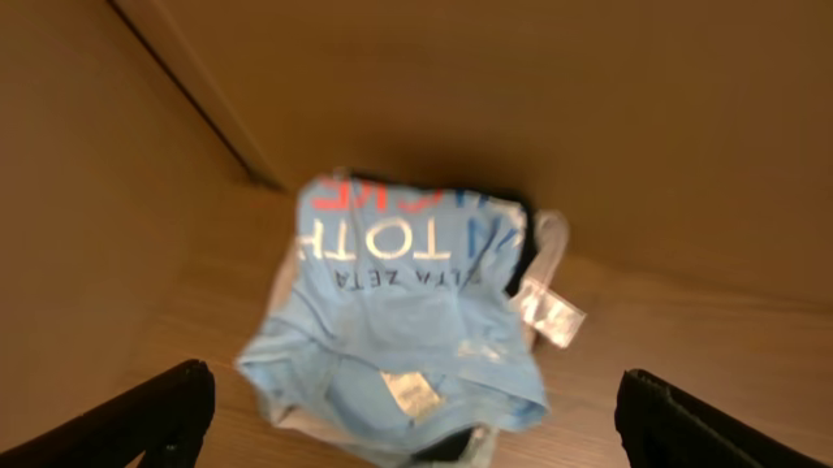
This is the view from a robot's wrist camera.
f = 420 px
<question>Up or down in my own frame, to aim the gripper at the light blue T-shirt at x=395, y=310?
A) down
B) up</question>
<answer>A) down</answer>
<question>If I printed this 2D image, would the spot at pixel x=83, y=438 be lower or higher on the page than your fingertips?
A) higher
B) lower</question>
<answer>B) lower</answer>
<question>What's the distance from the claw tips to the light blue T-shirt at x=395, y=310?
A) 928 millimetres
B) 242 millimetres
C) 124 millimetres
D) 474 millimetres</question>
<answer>B) 242 millimetres</answer>
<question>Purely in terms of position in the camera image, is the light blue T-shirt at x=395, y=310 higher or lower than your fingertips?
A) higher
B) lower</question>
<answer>A) higher</answer>
